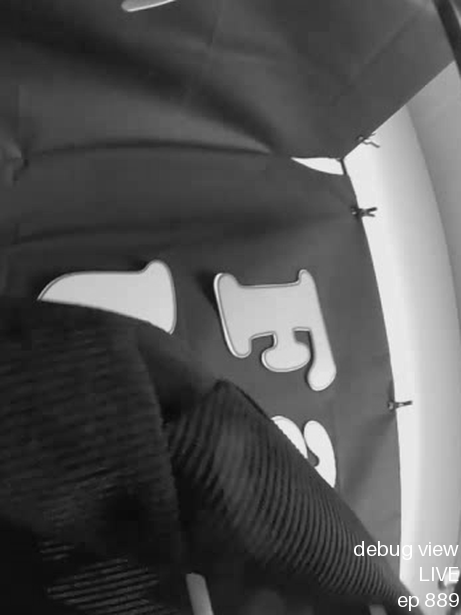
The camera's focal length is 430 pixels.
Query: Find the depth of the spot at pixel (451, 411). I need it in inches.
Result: 67.6 inches.
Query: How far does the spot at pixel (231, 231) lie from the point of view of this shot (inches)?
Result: 39.1 inches.
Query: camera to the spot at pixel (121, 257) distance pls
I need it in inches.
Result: 33.6 inches.
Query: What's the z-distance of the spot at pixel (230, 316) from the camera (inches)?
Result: 35.1 inches.
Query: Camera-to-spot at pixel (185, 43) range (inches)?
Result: 27.7 inches.
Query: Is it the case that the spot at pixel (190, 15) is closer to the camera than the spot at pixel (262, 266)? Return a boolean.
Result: True
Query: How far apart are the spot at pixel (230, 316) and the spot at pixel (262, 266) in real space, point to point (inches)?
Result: 6.6 inches.
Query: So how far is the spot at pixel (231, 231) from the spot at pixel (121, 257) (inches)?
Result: 12.0 inches.
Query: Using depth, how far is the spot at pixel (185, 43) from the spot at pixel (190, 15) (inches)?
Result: 2.8 inches.
